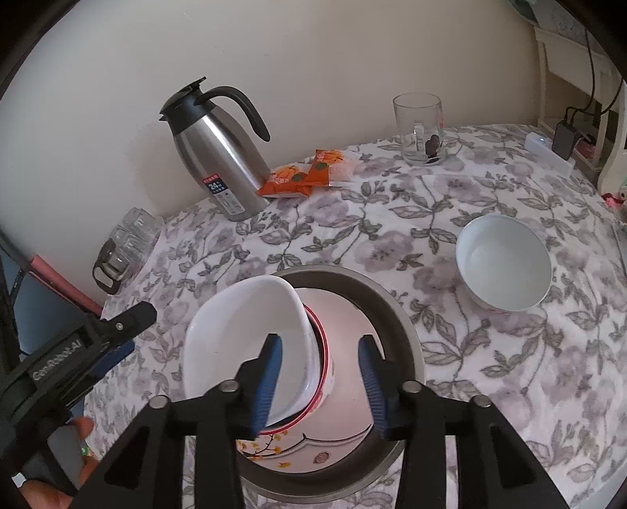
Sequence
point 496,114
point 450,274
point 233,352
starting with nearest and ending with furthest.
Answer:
1. point 233,352
2. point 450,274
3. point 496,114

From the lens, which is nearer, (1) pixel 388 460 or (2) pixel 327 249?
(1) pixel 388 460

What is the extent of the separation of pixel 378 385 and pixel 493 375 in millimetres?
196

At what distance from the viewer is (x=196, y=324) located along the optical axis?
0.587ft

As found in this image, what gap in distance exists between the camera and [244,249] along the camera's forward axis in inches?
15.67

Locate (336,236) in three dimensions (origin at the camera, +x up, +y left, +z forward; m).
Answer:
(0.026, -0.032, 0.347)

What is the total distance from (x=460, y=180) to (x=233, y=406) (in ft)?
1.315

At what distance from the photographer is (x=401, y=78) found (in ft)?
1.248

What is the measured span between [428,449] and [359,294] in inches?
6.94

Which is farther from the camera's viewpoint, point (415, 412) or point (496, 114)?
point (496, 114)

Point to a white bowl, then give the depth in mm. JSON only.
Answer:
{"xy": [242, 330], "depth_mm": 197}

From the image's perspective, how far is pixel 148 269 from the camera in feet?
1.698

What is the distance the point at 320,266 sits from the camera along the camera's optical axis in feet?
0.825

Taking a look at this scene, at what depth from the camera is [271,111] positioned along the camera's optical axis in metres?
0.447

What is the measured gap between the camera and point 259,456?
15.8cm

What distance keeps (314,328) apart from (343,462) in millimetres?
110

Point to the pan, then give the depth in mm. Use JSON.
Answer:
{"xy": [396, 314], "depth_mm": 189}

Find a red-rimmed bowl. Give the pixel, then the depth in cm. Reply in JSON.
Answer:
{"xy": [323, 377], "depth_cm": 14.3}

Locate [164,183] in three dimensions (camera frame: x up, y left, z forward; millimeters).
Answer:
(204, 409, 562)

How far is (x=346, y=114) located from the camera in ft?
1.490

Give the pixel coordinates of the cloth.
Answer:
(491, 393)

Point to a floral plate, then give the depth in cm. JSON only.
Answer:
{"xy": [297, 453], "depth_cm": 16.1}
